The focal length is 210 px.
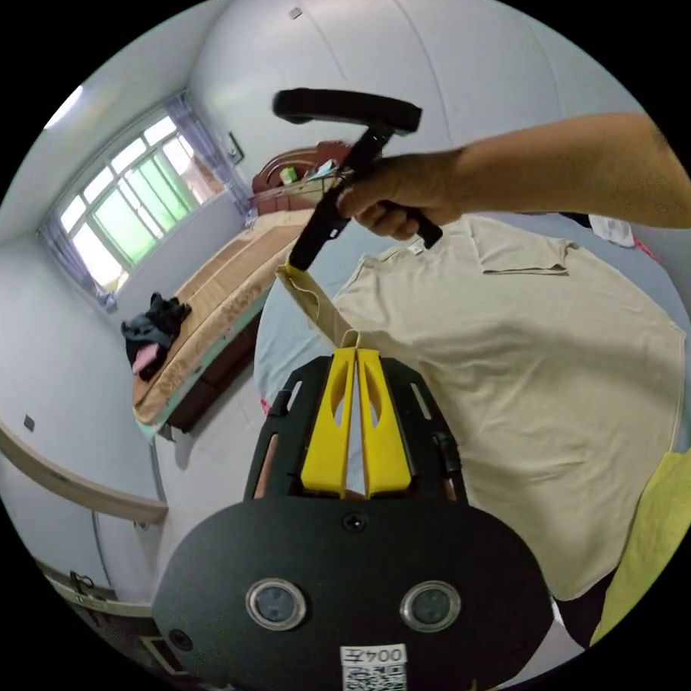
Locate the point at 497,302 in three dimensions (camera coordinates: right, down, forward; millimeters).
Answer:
(291, -87, 347)

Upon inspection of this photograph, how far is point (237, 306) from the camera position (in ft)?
4.93

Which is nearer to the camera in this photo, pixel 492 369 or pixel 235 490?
pixel 492 369

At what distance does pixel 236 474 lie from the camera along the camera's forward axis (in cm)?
130.4

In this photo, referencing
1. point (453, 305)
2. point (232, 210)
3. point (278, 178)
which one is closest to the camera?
point (453, 305)

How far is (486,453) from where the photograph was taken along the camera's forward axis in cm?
22.2

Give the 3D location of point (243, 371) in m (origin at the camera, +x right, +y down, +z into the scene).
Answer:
(-0.949, 0.234, 1.851)

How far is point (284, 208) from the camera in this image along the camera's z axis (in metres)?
2.11

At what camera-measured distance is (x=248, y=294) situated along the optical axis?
1.52 metres

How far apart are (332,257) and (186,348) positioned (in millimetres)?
1452

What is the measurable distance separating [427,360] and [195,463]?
2157 mm

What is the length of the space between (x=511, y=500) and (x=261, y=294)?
1739mm

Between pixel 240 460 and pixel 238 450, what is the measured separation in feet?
0.26

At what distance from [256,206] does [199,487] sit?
11.644ft

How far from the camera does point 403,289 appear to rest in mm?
450

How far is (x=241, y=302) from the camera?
1507 mm

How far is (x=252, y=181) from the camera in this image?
255.1 centimetres

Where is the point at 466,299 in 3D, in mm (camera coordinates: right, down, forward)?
(237, -93, 376)

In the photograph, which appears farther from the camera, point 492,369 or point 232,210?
point 232,210

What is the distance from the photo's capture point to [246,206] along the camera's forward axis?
2968mm

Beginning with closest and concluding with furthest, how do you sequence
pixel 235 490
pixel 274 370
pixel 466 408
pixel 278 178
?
pixel 466 408, pixel 274 370, pixel 235 490, pixel 278 178

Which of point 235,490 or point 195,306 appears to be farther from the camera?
point 195,306

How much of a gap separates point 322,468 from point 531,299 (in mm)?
473
